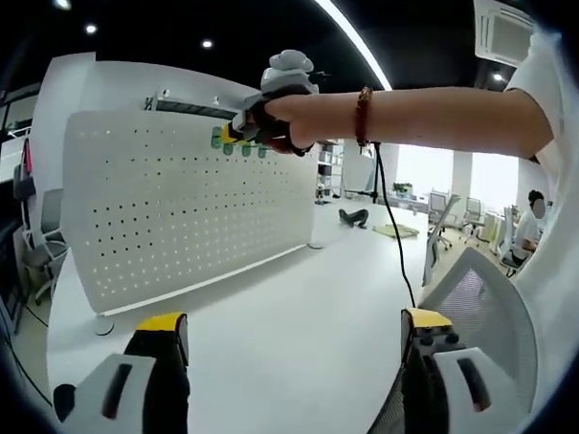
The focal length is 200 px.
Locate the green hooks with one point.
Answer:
(229, 147)

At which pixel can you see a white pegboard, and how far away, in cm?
(181, 209), 35.5 cm

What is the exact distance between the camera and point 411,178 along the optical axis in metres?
4.790

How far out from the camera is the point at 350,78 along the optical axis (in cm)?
310.6

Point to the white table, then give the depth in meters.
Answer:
(296, 320), 0.342 meters

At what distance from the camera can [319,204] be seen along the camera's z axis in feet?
5.532

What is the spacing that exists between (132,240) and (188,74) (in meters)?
3.078

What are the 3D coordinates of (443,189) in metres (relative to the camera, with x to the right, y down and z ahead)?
(4.181, -0.760, 4.303)

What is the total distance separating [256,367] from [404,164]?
5.938 meters

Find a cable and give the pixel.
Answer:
[394,224]

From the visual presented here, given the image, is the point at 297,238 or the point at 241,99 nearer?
the point at 297,238

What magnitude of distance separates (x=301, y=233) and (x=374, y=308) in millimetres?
378

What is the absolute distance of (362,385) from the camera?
19.3 centimetres

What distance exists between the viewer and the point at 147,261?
1.019 ft

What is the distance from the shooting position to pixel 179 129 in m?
0.314

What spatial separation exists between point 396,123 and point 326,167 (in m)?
4.609

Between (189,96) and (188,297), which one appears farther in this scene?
(189,96)

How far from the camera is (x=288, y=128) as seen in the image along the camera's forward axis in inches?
10.13

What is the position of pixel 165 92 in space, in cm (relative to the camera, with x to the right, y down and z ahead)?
(-133.9, -134.9, 156.5)

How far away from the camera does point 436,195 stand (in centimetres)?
314.8

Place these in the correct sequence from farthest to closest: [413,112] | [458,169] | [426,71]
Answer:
[458,169]
[426,71]
[413,112]
